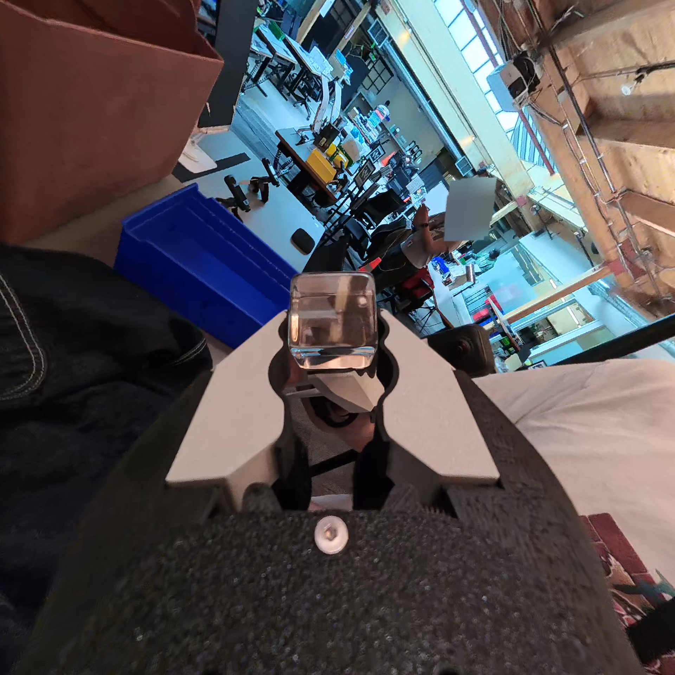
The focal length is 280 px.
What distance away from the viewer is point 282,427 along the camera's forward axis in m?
0.073

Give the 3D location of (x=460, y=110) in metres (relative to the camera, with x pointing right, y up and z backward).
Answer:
(2.135, 3.948, -4.934)

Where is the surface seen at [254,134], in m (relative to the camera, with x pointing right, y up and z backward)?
(-1.148, 2.797, -3.894)

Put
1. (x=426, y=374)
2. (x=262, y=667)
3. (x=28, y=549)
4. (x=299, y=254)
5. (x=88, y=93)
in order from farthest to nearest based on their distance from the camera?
1. (x=299, y=254)
2. (x=88, y=93)
3. (x=28, y=549)
4. (x=426, y=374)
5. (x=262, y=667)

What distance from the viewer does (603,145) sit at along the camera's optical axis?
3.904 meters

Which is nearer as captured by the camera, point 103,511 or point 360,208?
point 103,511

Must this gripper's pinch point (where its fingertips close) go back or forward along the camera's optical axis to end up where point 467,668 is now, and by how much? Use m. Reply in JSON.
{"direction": "back", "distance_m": 0.116}

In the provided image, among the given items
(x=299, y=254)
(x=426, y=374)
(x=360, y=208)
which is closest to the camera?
(x=426, y=374)

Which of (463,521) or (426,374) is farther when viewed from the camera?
(426,374)

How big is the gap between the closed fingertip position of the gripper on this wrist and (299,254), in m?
1.379

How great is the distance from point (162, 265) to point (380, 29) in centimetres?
707.6

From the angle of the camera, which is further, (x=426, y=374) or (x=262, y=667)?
(x=426, y=374)

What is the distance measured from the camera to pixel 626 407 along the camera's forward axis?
30.5 cm

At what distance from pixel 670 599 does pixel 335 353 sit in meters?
0.297

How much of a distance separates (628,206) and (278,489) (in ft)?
20.251

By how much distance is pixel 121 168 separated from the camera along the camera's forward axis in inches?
16.58

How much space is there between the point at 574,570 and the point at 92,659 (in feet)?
0.243

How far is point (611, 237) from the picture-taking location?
4733 mm

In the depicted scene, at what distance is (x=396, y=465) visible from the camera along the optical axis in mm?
72

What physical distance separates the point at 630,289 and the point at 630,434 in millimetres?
6815

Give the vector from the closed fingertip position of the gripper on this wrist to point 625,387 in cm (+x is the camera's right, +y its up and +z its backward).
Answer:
(33.1, -7.2, -17.3)

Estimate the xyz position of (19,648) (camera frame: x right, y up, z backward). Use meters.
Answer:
(-0.206, -0.202, -0.184)

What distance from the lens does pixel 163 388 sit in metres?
0.356

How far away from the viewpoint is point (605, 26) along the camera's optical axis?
2.527 metres

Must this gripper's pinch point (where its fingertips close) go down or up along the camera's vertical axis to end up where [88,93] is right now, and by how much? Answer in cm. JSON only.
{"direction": "up", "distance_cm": 22.8}

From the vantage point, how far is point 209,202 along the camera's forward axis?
0.544 meters

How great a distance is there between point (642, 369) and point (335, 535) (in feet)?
1.500
